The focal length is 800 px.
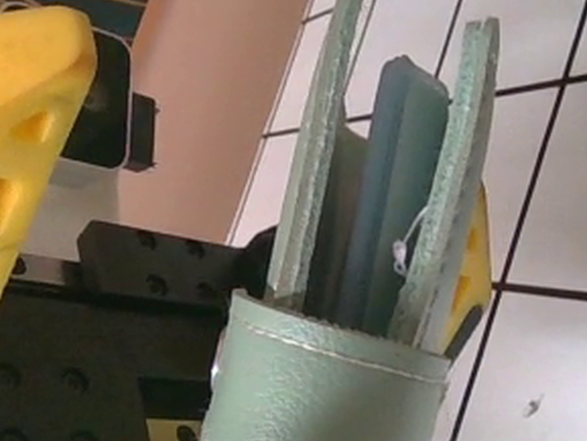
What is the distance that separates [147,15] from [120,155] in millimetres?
493

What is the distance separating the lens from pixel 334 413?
3.54 inches

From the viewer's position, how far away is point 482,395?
35.6 cm

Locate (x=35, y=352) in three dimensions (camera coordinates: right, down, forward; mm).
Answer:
(-57, 29, 172)

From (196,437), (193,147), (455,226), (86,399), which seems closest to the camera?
(455,226)

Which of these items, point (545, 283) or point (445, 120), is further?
point (545, 283)

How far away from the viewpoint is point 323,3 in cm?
64.8

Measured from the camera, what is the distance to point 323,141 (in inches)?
4.15

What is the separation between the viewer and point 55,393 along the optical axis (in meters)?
0.169

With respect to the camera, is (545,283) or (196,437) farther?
(545,283)

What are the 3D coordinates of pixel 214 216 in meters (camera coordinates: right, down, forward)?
(-0.070, -0.003, 0.697)

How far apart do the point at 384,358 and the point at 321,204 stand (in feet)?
0.079

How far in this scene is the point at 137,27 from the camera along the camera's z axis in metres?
0.682

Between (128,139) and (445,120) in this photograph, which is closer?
(445,120)

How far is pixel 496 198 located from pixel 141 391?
251 mm

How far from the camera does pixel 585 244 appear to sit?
34.1 cm

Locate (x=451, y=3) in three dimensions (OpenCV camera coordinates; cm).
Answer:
(9.2, -12.7, 49.1)

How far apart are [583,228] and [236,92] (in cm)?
42.4

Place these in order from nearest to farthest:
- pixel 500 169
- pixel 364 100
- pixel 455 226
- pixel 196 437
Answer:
pixel 455 226, pixel 196 437, pixel 500 169, pixel 364 100

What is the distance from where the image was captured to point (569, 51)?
1.285ft

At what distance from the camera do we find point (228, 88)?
71.3cm

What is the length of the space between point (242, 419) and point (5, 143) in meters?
0.055
